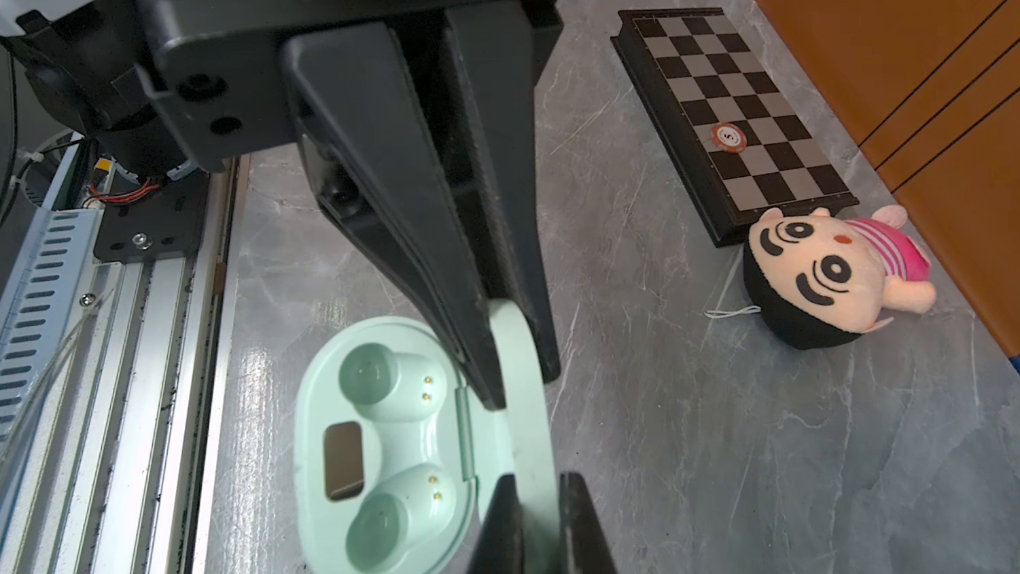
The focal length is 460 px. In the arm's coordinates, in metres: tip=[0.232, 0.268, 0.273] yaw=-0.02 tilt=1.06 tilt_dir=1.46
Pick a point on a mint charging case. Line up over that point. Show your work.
Mint charging case: pixel (398, 440)
Going straight down, the gripper lands at: (536, 496)
Offset right in the image ≈ -0.030 m
Offset up in the image ≈ 0.012 m
Image right, in the arm's axes = (cos(yaw), sin(yaw)) = (cos(-0.02), sin(-0.02)) = (1.000, -0.020)
Image up, in the arm's axes = (-sin(yaw), cos(yaw)) = (0.020, 1.000)
Move = offset right × image right + offset up × image up = -0.030 × (1.000, -0.020) + 0.012 × (0.020, 1.000) = (-0.030, 0.013) m
New position = tip + move = (0.232, 0.268) + (-0.030, 0.013) = (0.202, 0.281) m
Length of the move = √((-0.030)² + 0.013²) = 0.033 m
Lined up before the move (within 0.02 m)? 0.033 ≥ 0.02, so no
